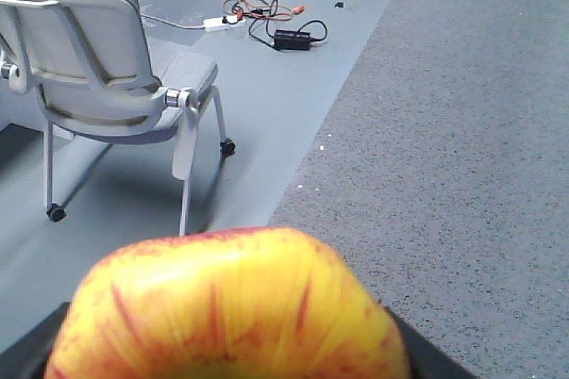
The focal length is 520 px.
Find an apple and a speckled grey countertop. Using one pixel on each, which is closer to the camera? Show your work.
Apple: pixel (229, 344), depth ≈ 8.5 cm
Speckled grey countertop: pixel (452, 133), depth ≈ 76.8 cm
Compare the depths: 8.5 < 76.8
Closer: apple
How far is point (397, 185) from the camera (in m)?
0.70
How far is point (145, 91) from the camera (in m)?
1.32
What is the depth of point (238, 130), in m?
2.14
